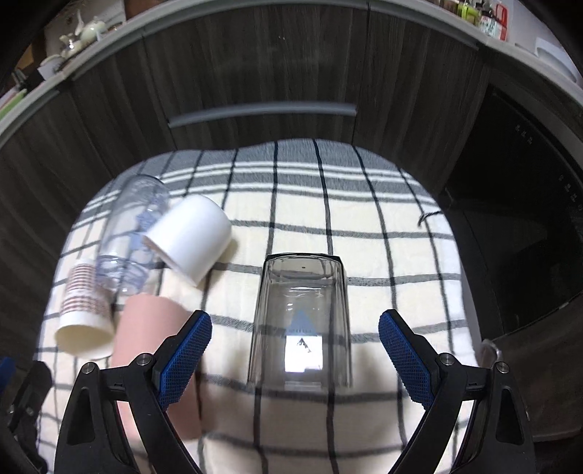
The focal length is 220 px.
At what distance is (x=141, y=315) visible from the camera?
0.127m

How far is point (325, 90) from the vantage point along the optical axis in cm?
50.4

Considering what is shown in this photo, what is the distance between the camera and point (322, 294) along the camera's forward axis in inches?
7.80

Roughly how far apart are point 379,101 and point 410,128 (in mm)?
140

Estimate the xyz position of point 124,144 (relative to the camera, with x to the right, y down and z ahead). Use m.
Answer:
(-0.631, -0.392, 0.583)

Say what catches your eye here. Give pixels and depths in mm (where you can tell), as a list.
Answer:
- smoked square glass (301, 321)
- clear plastic cup (131, 233)
- white cup (190, 237): 165 mm
- checked cloth (383, 233): 233 mm
- houndstooth paper cup (86, 321)

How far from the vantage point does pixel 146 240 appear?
0.162m

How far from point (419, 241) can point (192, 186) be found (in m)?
0.297

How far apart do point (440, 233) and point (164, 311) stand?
295 mm

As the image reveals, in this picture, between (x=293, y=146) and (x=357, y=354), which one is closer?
(x=357, y=354)

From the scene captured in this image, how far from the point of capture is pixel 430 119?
524 millimetres

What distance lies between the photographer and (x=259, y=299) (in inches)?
7.73

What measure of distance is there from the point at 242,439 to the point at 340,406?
0.085 metres

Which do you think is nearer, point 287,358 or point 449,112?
point 287,358

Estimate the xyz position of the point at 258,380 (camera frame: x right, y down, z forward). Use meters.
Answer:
(-0.030, 0.106, 0.159)

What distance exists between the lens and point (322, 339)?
0.580ft

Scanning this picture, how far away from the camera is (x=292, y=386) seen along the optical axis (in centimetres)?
15.6

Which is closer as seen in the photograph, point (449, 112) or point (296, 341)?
point (296, 341)
